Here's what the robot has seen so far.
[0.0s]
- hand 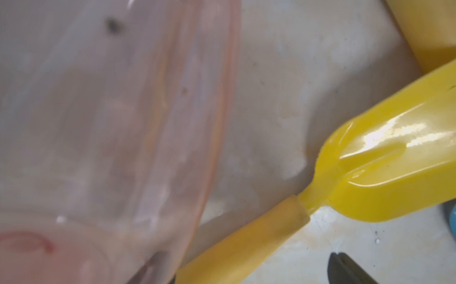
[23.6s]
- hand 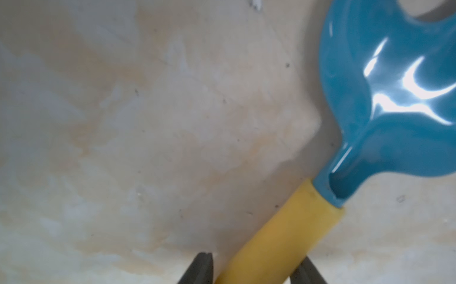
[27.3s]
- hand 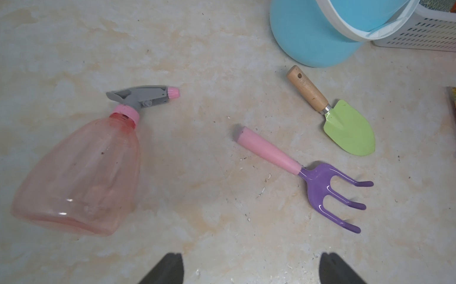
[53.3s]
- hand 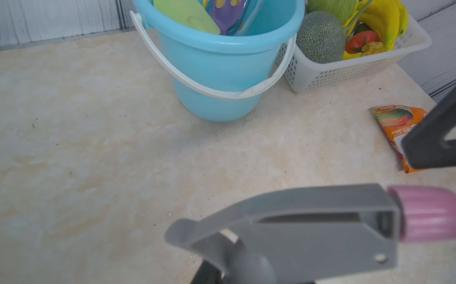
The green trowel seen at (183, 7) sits 10.8 inches from the camera.
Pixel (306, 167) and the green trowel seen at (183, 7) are 11.8 inches apart.
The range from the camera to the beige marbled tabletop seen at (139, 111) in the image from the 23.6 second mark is 3.1 inches.
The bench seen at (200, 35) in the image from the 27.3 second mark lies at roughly 13.1 inches from the camera.
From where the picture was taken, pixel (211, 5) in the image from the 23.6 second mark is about 2.4 inches away.
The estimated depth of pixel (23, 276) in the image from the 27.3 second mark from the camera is 8.9 inches.
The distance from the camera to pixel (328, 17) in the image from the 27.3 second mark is 8.6 inches.
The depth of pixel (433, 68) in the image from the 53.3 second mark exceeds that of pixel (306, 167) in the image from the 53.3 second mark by 5.5 inches.
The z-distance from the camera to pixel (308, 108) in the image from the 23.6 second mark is 2.7 inches.
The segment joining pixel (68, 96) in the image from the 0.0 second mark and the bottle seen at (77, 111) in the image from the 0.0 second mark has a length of 0.3 inches.
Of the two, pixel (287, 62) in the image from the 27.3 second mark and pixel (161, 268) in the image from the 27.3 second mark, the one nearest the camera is pixel (161, 268) in the image from the 27.3 second mark.
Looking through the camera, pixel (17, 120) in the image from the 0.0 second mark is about 4.0 inches away.
